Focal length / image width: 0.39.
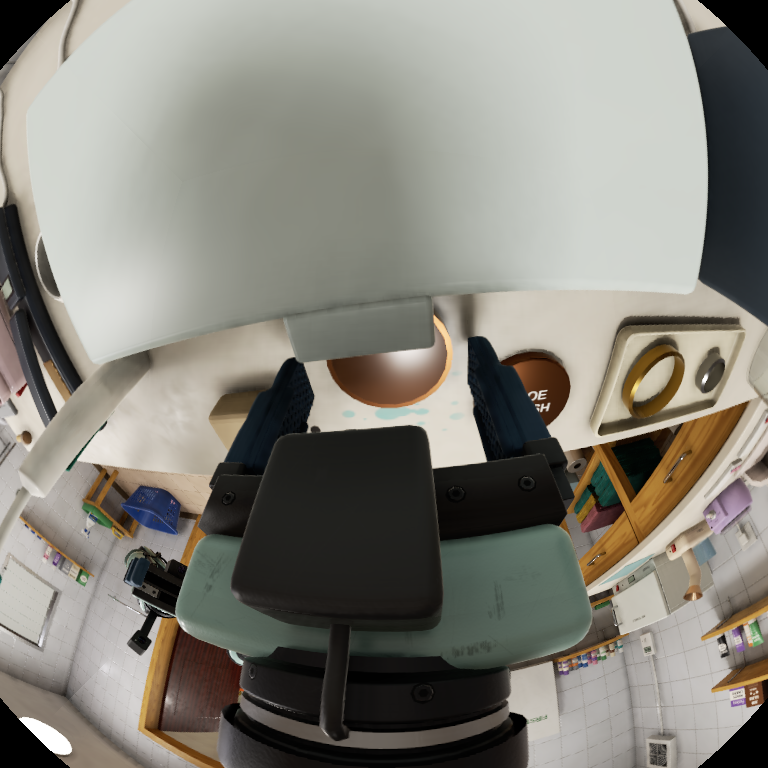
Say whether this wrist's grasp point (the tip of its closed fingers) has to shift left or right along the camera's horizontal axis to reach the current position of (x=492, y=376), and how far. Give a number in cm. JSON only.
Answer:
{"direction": "right", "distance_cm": 4.3}

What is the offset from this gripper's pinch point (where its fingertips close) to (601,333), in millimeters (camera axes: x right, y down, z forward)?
(147, -26, 7)

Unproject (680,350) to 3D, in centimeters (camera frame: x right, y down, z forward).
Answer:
(25.0, -2.8, 16.2)

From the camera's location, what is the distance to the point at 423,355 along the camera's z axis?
165 mm

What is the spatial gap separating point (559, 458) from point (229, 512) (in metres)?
0.095

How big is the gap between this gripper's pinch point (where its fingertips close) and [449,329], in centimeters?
4.6

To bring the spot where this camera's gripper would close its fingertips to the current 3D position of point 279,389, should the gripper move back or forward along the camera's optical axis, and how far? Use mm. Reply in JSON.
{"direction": "back", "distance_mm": 27}

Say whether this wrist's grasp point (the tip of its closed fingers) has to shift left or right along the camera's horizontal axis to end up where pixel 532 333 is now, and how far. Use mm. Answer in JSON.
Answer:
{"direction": "right", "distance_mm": 91}

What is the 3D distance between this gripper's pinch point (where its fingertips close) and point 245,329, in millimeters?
93

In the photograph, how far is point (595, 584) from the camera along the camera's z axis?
69.9 centimetres

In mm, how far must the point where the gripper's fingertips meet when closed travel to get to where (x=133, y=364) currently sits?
186

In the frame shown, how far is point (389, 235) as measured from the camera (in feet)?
0.201

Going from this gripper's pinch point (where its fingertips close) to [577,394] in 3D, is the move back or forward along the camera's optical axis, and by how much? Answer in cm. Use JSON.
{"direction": "forward", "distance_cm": 3.8}

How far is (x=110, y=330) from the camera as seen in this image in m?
0.075

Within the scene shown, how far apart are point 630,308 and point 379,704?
0.233 metres

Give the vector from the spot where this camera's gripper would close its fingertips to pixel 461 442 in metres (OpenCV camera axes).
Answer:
(0.060, 0.054, 0.068)

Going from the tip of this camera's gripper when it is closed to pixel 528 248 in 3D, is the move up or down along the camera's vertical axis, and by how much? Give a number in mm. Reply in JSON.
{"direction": "up", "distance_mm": 24}

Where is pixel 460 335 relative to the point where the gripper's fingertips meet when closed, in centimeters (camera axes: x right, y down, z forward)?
(4.4, -2.1, 1.4)

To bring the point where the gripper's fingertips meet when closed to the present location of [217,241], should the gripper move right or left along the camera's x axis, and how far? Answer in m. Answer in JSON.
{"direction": "left", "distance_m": 0.043}

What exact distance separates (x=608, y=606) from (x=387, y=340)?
220.4cm
